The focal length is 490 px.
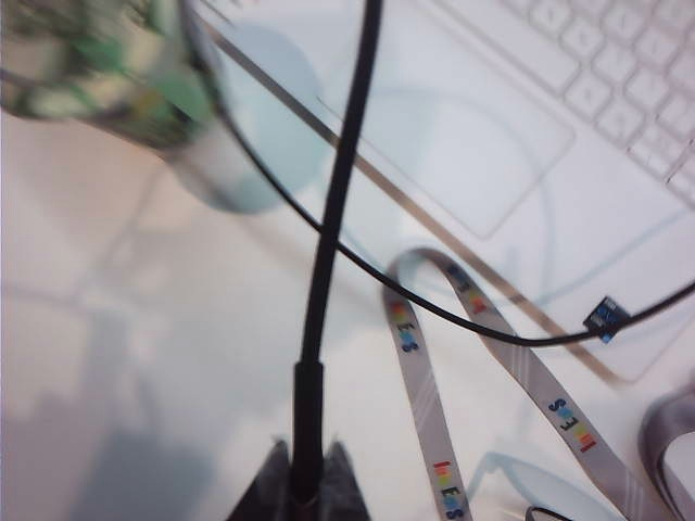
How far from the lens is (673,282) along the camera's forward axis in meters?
0.23

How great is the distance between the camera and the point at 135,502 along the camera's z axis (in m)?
0.26

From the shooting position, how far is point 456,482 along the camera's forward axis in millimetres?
239

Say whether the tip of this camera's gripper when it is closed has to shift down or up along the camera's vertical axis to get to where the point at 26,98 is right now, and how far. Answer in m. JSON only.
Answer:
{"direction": "up", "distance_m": 0.094}

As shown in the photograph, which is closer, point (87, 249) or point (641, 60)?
point (641, 60)

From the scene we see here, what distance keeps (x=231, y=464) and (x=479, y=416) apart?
5.02 inches

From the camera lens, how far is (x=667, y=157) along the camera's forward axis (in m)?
0.23

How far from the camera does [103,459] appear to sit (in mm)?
262

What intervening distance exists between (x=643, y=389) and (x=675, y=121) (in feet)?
0.42

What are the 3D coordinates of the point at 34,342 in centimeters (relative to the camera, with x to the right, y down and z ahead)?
(-17.5, 4.6, 27.2)

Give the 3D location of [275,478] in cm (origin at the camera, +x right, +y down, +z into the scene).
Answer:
(-1.3, 3.7, 8.4)

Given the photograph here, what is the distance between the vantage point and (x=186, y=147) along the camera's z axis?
26.8 centimetres

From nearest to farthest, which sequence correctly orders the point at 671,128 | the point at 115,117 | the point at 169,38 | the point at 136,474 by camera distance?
the point at 169,38, the point at 115,117, the point at 671,128, the point at 136,474

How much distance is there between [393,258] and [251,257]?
75 millimetres

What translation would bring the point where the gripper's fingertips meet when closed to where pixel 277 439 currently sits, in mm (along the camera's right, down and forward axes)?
(-30, 55, 156)

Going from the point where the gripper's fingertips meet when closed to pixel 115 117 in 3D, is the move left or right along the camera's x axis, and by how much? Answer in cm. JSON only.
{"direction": "left", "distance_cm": 8.3}

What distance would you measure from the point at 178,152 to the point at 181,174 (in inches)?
0.48

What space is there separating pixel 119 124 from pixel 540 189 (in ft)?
0.62

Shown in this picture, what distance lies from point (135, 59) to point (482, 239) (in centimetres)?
16.6

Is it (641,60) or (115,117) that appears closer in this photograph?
(115,117)

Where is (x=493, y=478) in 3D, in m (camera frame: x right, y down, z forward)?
(0.067, 0.105, 0.238)

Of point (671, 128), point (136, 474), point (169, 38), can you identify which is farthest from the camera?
point (136, 474)

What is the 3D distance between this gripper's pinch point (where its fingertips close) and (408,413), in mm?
159

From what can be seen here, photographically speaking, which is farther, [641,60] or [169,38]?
[641,60]

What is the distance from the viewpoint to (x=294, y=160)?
261mm

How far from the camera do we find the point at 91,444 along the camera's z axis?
0.26m

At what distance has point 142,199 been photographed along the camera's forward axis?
0.27 meters
